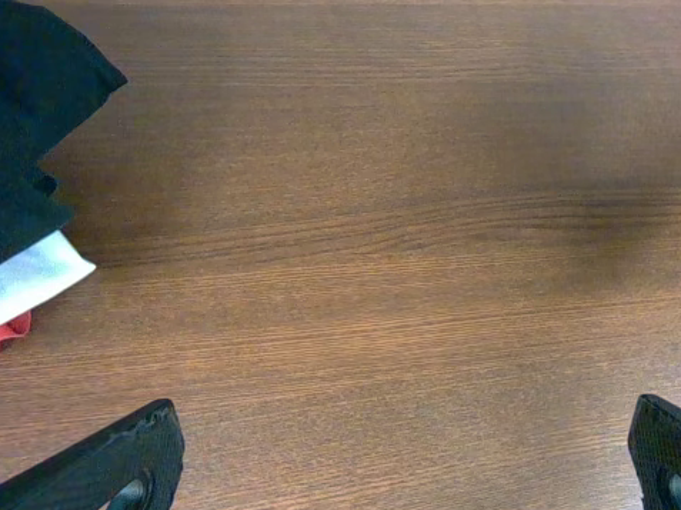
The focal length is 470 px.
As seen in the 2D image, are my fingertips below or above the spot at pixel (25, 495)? In the 2D image, the fingertips are above the spot at pixel (25, 495).
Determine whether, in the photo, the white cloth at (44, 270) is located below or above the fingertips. The white cloth at (44, 270) appears above the fingertips in the photo.
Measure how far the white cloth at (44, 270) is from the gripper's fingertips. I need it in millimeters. About 329 mm straight-line.
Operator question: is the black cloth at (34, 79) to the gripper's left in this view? yes
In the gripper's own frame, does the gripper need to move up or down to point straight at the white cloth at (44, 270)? Move the gripper down.
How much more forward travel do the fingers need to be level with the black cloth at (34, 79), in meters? About 0.212 m.
